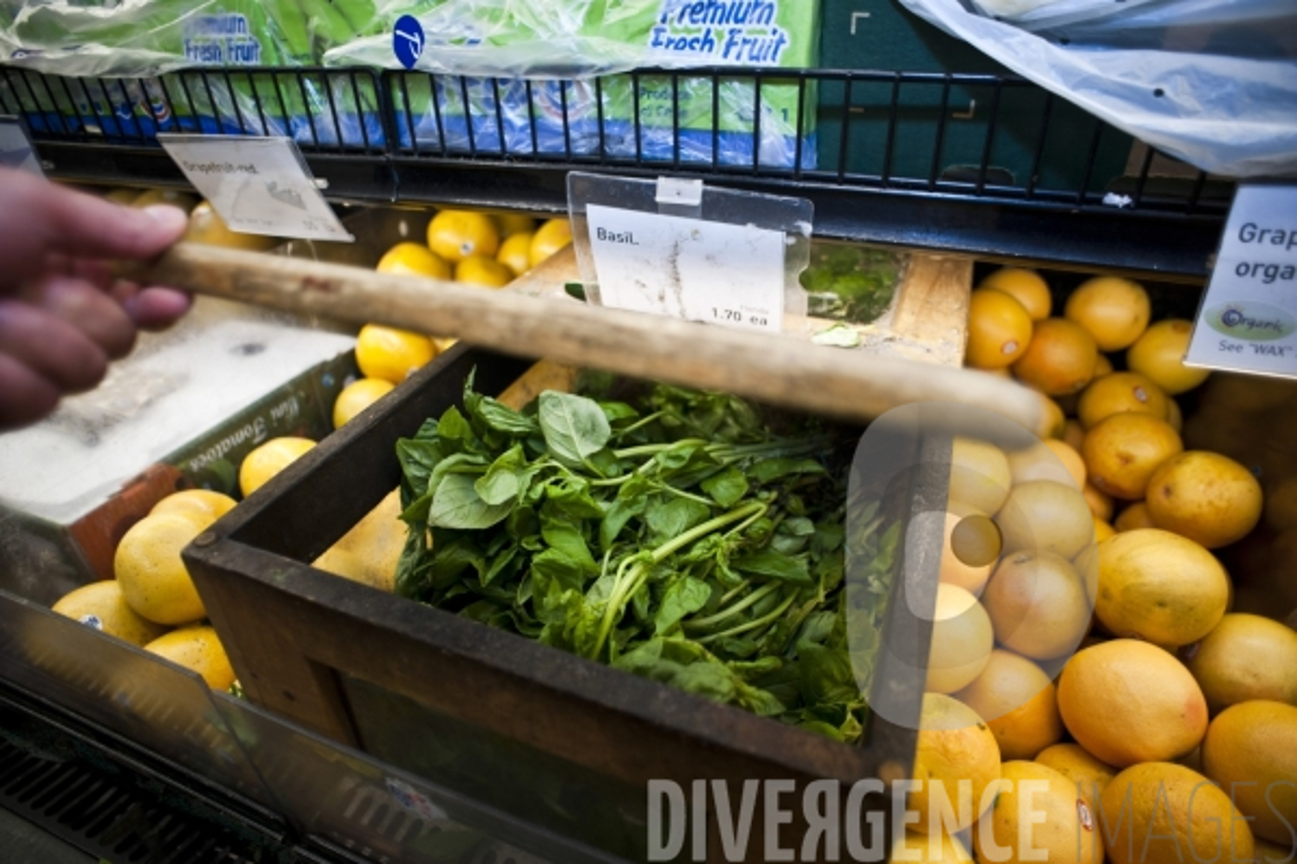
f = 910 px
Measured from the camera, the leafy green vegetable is 49.0 cm away.
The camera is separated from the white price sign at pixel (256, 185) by 61.5 cm.
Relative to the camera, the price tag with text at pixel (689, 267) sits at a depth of 50.5 cm.
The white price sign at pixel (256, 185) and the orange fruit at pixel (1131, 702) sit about 61.9 cm from each other.
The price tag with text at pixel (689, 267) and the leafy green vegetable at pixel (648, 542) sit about 15.3 cm from each other.
